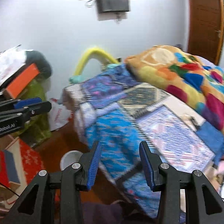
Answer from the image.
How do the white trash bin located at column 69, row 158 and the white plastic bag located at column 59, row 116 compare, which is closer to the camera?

the white trash bin

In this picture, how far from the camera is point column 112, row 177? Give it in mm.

406 mm

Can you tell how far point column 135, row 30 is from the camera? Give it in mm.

1299 mm

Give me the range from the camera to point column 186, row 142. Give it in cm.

33.9 cm

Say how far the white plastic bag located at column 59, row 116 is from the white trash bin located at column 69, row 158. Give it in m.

0.500 m

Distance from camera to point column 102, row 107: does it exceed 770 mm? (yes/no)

no

